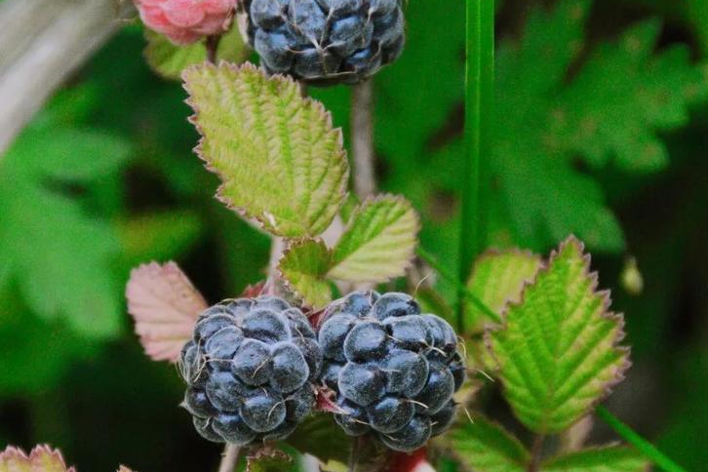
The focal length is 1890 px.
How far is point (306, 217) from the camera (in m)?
0.16
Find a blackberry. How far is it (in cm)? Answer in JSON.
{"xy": [322, 14], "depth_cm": 15.9}
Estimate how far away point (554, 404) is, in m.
0.17
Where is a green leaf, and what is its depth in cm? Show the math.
Location: (560, 343)
Edges: (543, 433), (576, 241)
Span in the image = sqrt((576 - 543)^2 + (433 - 241)^2) = 195 px
Physical span: about 1.7 cm
Depth = focal length * physical span / span in the image = 1890 * 1.7 / 195 = 16.5 cm
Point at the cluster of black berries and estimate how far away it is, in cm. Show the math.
Location: (390, 367)
Edges: (350, 294), (428, 440)
Span in the image = sqrt((428 - 350)^2 + (440 - 294)^2) = 166 px
Physical span: about 1.3 cm
Depth = focal length * physical span / span in the image = 1890 * 1.3 / 166 = 14.8 cm
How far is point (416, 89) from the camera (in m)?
0.25
